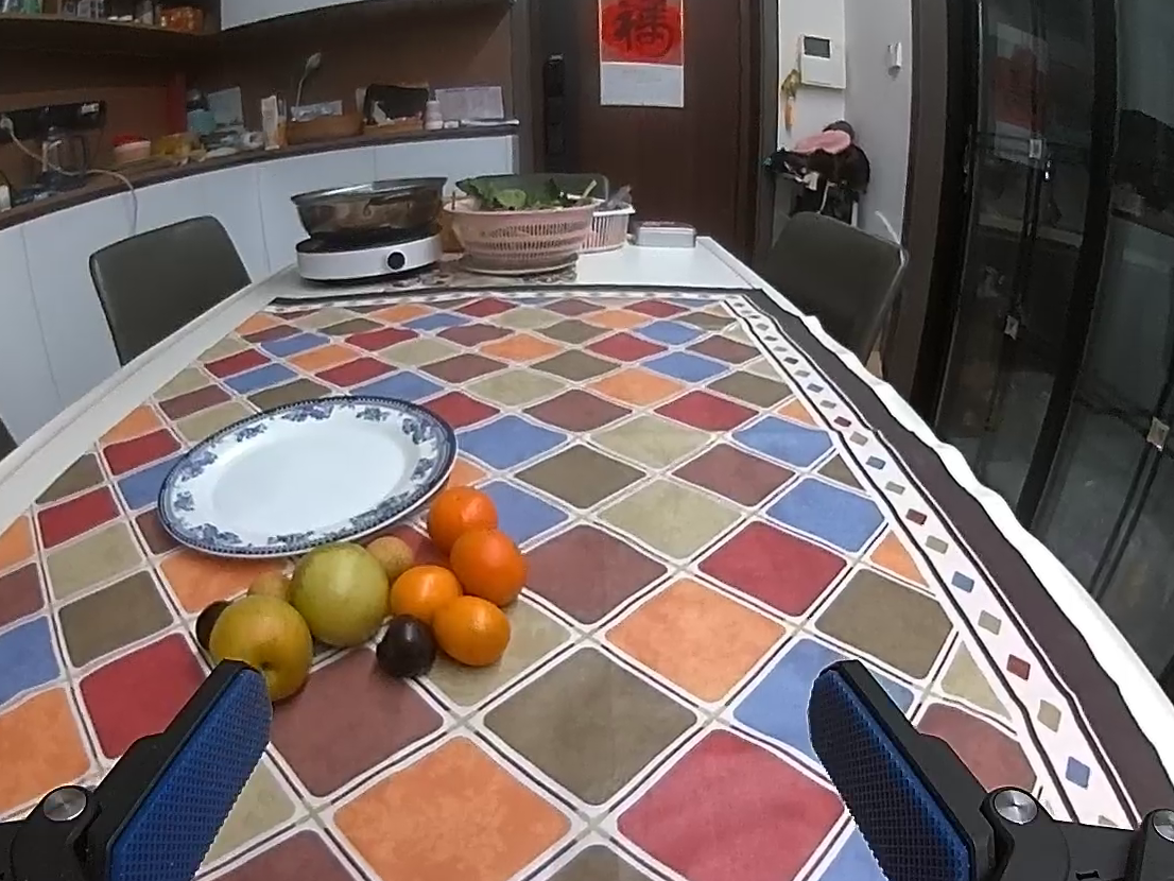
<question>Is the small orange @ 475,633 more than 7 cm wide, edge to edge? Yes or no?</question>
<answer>No.</answer>
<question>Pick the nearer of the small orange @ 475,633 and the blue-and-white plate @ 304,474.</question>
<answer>small orange</answer>
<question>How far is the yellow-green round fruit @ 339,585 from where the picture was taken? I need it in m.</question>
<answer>0.288</answer>
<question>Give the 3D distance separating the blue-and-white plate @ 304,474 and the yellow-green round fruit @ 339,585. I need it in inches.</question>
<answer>7.4</answer>
